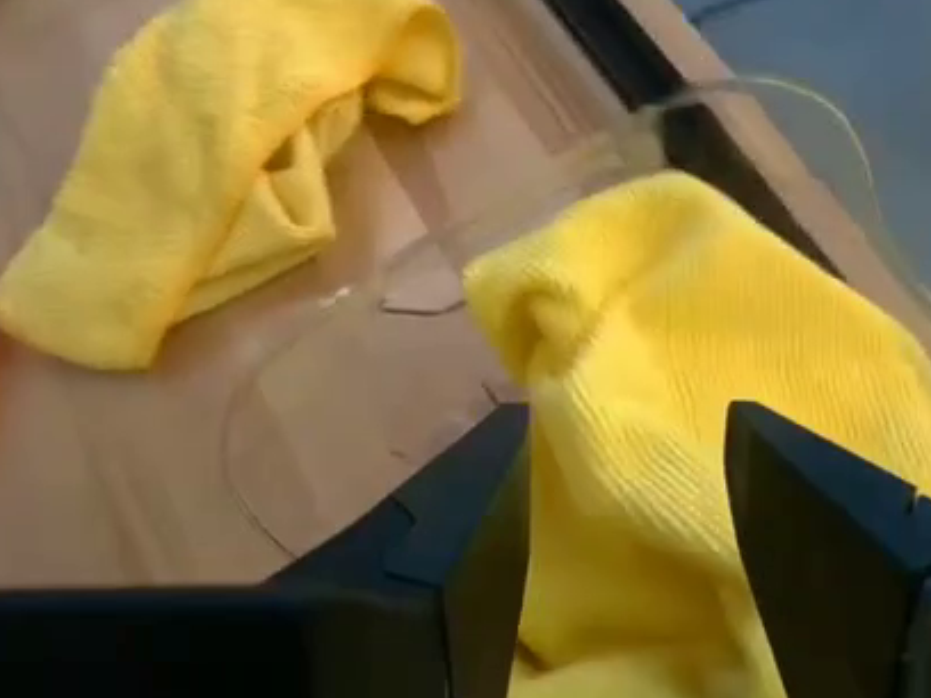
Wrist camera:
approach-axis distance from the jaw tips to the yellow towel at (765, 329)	3in
